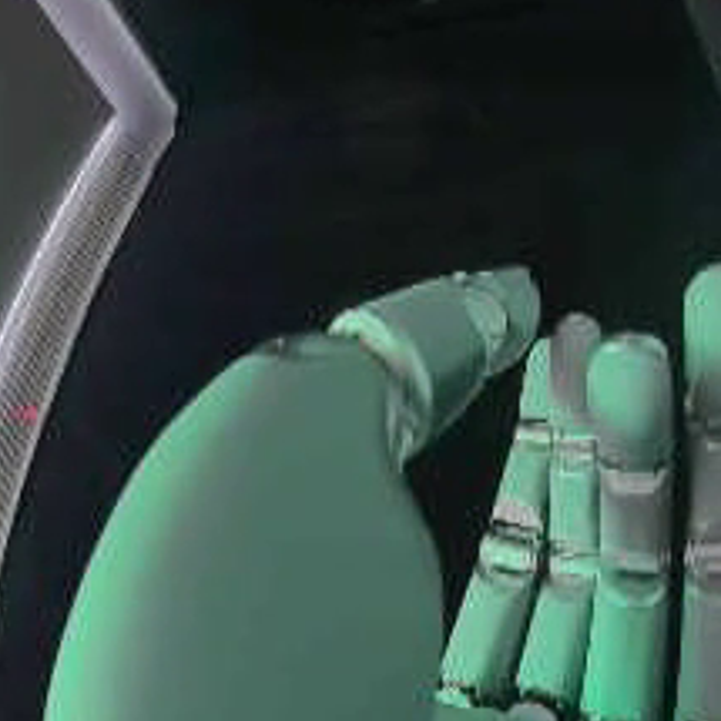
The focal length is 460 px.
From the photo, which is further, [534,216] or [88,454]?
[88,454]

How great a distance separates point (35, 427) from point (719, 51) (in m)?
1.716

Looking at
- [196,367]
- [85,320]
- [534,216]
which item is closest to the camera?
[534,216]

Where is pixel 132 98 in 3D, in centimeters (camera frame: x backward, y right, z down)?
(-155.6, -87.8, -81.2)

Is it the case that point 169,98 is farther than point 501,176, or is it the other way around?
point 169,98

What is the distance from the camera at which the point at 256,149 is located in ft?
4.185

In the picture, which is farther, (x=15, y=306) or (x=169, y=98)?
(x=169, y=98)

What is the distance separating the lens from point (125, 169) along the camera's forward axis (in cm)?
152.0

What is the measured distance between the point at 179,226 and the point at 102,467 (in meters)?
0.601

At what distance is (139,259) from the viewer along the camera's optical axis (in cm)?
136.5

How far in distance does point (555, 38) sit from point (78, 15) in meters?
1.663

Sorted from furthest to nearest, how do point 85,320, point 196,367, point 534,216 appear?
point 85,320
point 196,367
point 534,216

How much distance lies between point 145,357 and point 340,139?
0.672 meters

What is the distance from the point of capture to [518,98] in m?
0.909

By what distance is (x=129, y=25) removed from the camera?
1557mm

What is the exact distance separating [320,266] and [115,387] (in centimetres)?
66.7

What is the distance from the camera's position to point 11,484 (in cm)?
117.8

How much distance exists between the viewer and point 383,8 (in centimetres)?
126.0

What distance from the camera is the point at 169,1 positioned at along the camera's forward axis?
1.480 m

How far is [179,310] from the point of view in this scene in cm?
115.1

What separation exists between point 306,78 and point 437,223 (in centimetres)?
72.7

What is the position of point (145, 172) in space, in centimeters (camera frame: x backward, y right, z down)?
(-157.2, -80.1, -57.0)

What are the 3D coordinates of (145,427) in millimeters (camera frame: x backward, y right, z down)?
(-1050, -529, 118)
